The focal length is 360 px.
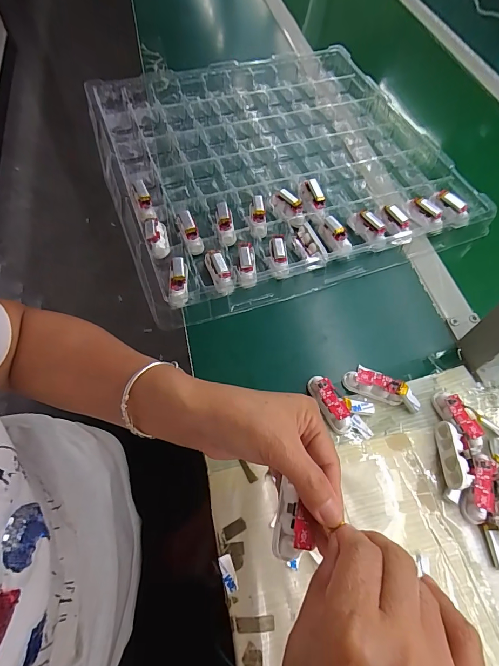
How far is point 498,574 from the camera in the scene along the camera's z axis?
291 mm

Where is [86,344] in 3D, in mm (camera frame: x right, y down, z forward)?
(-140, 10, 309)

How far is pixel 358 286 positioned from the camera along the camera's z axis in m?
0.445

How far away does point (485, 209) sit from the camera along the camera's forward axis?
1.547 feet

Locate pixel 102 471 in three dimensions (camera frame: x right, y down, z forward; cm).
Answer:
(-16.6, 15.8, 40.2)

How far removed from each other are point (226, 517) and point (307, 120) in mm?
600

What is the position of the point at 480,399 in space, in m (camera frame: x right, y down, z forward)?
(0.244, 0.071, 0.371)

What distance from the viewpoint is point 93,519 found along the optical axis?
35.3 cm

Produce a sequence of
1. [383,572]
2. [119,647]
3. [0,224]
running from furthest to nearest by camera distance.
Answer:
1. [0,224]
2. [119,647]
3. [383,572]

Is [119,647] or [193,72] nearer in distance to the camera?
[119,647]

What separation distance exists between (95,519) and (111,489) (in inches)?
1.77

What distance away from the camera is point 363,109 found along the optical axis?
0.619m

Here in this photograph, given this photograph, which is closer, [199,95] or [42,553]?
[42,553]

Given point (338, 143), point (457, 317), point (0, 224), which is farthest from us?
point (0, 224)

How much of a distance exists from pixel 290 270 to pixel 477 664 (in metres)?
0.354

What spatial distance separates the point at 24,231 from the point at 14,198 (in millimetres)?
132

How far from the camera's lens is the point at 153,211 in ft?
1.537

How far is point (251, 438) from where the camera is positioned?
0.745 feet

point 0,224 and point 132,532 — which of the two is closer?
point 132,532

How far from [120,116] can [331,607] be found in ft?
2.182

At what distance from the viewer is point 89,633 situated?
0.996ft

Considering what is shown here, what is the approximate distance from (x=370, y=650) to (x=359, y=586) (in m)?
0.025

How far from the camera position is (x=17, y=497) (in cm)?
27.0
